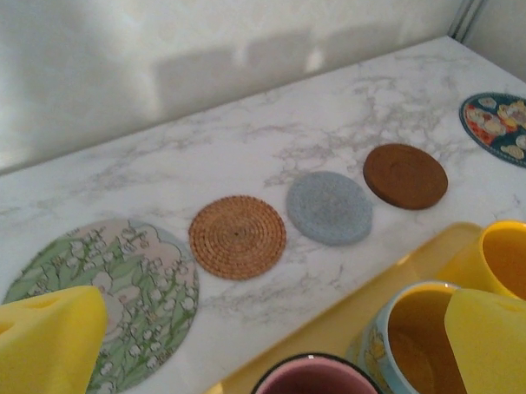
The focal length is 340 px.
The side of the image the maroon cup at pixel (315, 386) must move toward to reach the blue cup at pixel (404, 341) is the right.
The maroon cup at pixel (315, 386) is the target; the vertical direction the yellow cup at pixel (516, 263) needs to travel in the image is down.
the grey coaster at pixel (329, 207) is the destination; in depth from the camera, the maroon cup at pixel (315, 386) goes farther
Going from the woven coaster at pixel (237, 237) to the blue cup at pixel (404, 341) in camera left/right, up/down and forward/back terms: 16cm right, 9cm down and 7cm back.
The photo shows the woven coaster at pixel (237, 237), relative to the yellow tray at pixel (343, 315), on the left.
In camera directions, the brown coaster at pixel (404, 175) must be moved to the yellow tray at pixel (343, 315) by 11cm left, 15cm down and 12cm back.
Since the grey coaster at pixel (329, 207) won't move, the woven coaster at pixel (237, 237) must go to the right in the image to meet it.
